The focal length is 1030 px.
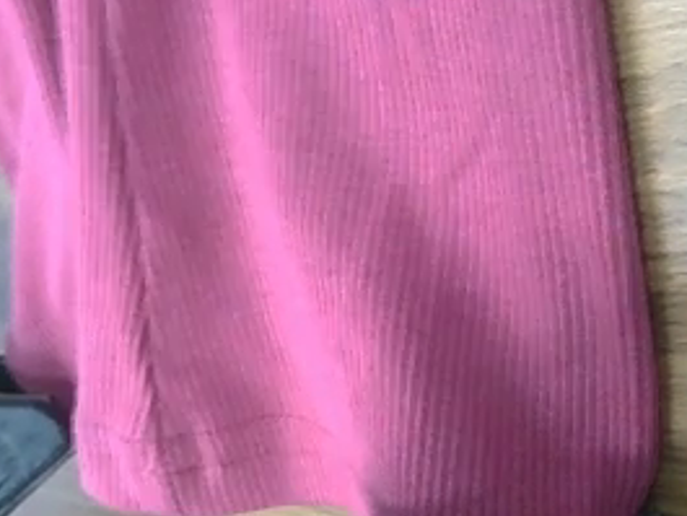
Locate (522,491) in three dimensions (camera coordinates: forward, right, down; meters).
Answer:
(0.131, 0.023, 0.030)

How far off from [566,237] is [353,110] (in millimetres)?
34

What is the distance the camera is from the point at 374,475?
143mm

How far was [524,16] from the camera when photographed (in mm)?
117

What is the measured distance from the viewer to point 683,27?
0.108m

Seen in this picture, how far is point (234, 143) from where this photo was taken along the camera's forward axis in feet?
0.523

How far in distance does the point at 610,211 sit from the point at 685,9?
0.024m

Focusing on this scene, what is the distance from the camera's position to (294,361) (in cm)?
16.8

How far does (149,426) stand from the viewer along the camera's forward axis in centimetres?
17.3

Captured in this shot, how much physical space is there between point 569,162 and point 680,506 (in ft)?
0.166

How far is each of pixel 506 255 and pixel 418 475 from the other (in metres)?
0.032

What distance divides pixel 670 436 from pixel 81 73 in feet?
0.332

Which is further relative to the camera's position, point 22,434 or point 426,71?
point 22,434

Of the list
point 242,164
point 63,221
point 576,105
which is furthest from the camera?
point 63,221

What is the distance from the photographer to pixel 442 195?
13.2 cm

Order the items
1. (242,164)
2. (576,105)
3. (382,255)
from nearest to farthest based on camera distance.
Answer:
1. (576,105)
2. (382,255)
3. (242,164)

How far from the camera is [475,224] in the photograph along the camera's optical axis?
0.130 m

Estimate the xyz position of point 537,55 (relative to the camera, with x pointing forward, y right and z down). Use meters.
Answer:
(0.117, 0.022, -0.023)

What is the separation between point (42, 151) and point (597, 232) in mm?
128

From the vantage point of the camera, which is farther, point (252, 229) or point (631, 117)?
point (252, 229)

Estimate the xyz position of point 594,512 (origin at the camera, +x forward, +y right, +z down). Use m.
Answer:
(0.129, 0.033, 0.033)

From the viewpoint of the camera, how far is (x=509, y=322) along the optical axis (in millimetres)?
129
